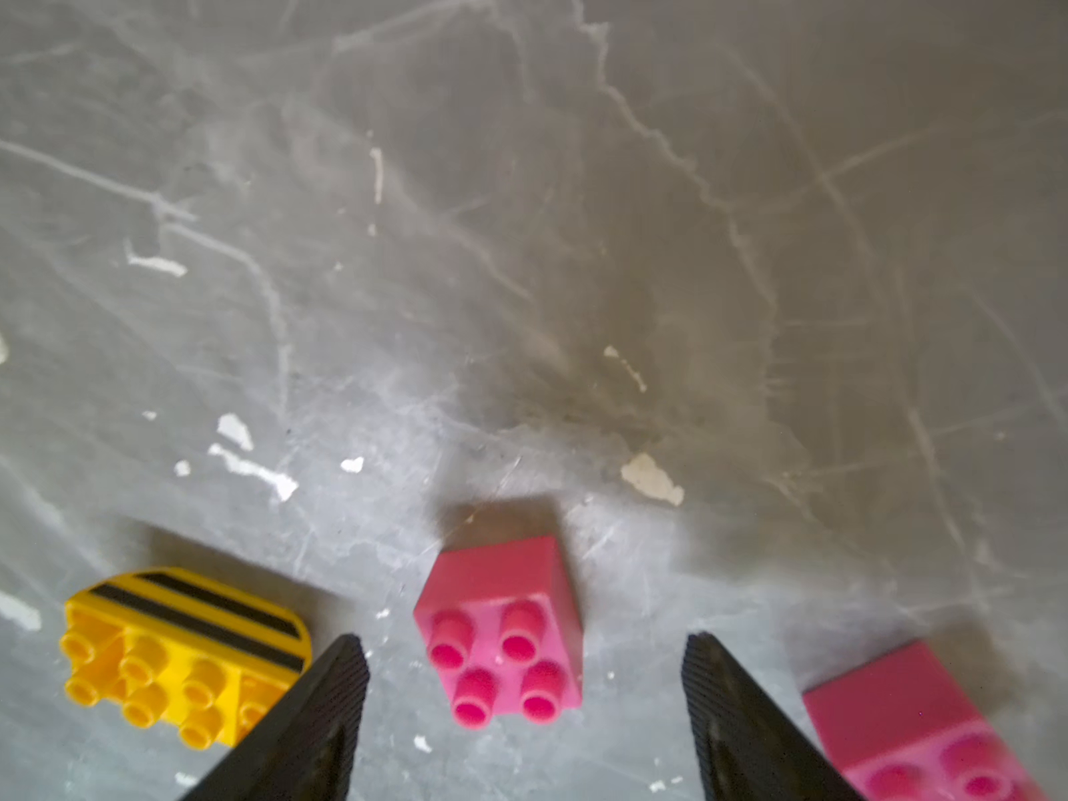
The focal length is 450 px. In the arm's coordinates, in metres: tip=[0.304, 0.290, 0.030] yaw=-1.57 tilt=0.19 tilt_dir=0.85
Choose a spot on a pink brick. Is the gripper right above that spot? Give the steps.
Pink brick: pixel (500, 652)
Spot straight below the gripper: (519, 659)
Offset right in the picture ~ -0.004 m
Offset up in the picture ~ 0.001 m
Picture right, in the arm's axes = (cos(yaw), sin(yaw)) = (cos(-1.57), sin(-1.57)) = (0.001, -1.000)
Picture up, in the arm's axes = (-sin(yaw), cos(yaw)) = (1.000, 0.001)
Move = offset right * picture right + offset up * picture up = -0.004 * (0.001, -1.000) + 0.001 * (1.000, 0.001) = (0.001, 0.004) m
Goal = tip + move = (0.304, 0.290) + (0.001, 0.004) = (0.305, 0.294) m
Distance to move = sqrt(0.001**2 + 0.004**2) = 0.004 m
Lined up (within 0.02 m)? 0.004 < 0.02, so yes
